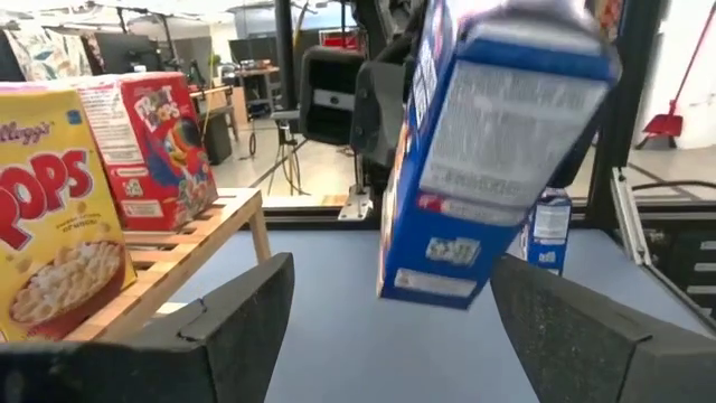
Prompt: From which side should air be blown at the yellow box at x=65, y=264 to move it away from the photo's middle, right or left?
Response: right

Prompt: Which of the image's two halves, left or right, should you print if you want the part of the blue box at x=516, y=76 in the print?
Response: right

